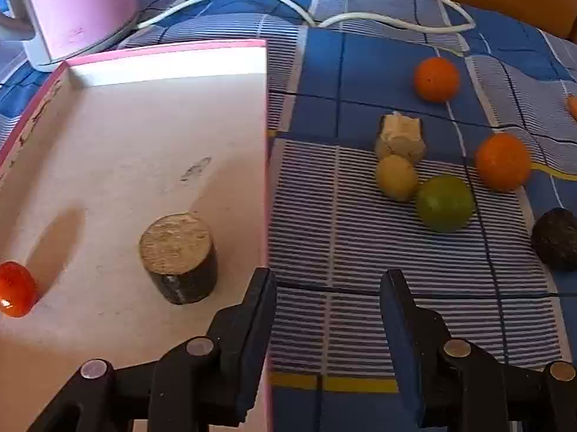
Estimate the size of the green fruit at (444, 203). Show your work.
Real span ≈ 3.2 cm
Edges: (438, 175), (450, 231)
Span in pixels = √((450 - 438)² + (231 - 175)²) = 57 px
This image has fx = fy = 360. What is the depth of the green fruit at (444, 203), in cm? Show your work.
Distance = focal length · real span / span in pixels = 360 · 3.2 / 57 = 20.2 cm
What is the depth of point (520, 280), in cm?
18.3
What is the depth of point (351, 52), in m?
0.308
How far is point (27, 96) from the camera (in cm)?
25.5
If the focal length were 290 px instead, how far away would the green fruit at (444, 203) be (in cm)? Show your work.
Distance = focal length · real span / span in pixels = 290 · 3.2 / 57 = 16.3 cm
